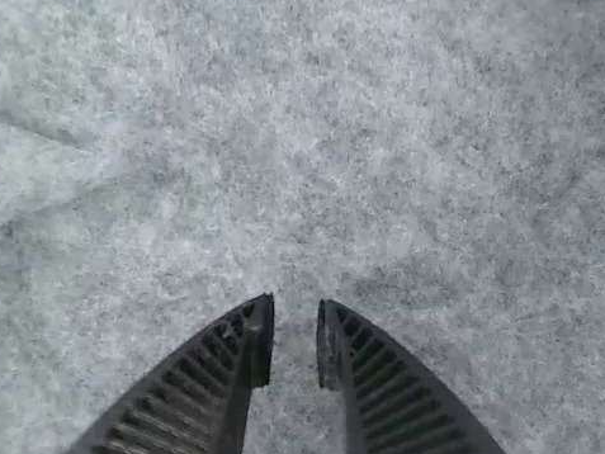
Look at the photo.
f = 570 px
Input: Of the two, the point at (250, 193) and the point at (168, 431), which one is farther back? Answer in JSON.
Output: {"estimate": "point at (250, 193)"}
Input: How far does the camera sit from the point at (130, 350), in centimeters? Answer in JSON.
Output: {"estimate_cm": 16.9}
Input: The point at (151, 15): more than 40 cm from the lens or not? Answer in JSON.
Output: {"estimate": false}
Input: Estimate, in the real 3D scene, the distance from the point at (130, 350) to the point at (107, 55). (Unit: centimeters) Answer in JSON.
Output: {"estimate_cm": 8.7}
